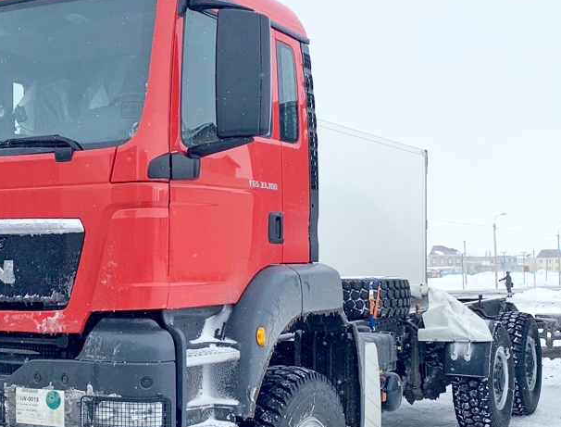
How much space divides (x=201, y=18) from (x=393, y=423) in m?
5.87

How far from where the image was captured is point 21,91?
13.7 feet

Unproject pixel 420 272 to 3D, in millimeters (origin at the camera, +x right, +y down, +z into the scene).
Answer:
(2156, 917, 13247)

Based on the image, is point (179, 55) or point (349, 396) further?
point (349, 396)

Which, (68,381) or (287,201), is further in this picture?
(287,201)

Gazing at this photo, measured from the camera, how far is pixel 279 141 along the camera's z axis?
474cm

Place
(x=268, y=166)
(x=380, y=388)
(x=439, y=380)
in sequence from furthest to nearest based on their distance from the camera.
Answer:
(x=439, y=380)
(x=380, y=388)
(x=268, y=166)

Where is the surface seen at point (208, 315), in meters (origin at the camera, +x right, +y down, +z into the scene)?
(-0.35, 0.49, 4.09)

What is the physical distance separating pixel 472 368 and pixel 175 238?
463 centimetres

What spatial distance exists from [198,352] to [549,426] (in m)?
5.83

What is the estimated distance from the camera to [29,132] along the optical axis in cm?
406

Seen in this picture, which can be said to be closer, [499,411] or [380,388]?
[380,388]

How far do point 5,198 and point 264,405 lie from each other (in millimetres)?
1650

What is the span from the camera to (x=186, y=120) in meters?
3.95

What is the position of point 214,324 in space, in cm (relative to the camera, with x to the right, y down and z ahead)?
(-32, 54, 413)

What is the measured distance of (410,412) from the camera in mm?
9605

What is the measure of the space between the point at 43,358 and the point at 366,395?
2230 mm

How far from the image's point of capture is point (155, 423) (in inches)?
141

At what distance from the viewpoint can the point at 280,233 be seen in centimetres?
469

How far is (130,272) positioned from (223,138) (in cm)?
75

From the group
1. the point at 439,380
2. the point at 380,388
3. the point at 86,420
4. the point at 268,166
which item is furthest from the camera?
the point at 439,380

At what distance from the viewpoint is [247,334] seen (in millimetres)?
4112

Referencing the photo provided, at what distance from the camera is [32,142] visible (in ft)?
12.9
